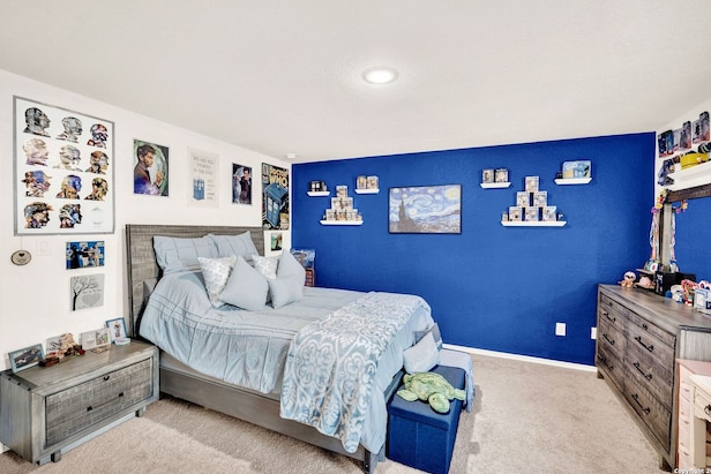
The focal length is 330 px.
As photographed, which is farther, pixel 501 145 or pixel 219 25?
pixel 501 145

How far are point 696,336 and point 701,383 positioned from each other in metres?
0.41

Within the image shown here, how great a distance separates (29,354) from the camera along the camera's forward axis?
2.14 meters

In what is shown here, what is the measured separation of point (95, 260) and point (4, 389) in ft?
3.06

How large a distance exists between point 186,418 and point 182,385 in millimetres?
233

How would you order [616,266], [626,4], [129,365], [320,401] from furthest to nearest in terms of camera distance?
[616,266]
[129,365]
[320,401]
[626,4]

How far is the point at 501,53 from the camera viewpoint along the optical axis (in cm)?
175

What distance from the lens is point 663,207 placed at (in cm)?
291

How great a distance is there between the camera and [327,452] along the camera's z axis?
6.95ft

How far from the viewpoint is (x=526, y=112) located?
263 centimetres

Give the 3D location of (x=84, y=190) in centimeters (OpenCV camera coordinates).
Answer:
(-205, -35, 245)

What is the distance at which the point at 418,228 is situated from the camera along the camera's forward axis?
4068 millimetres

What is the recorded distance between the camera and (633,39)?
1.60 m

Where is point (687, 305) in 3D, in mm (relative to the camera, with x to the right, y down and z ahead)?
(2372, 487, 2355)

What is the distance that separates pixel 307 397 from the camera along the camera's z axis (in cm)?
193

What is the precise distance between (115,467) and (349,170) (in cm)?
366

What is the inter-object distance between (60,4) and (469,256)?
12.4ft

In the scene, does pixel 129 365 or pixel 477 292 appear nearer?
pixel 129 365

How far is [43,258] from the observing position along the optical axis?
223cm

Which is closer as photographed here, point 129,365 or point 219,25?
point 219,25

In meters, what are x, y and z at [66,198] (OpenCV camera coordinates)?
(-2.09, -0.28, 2.34)

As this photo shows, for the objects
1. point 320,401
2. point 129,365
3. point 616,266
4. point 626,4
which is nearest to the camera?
point 626,4

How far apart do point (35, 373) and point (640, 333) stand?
13.4ft
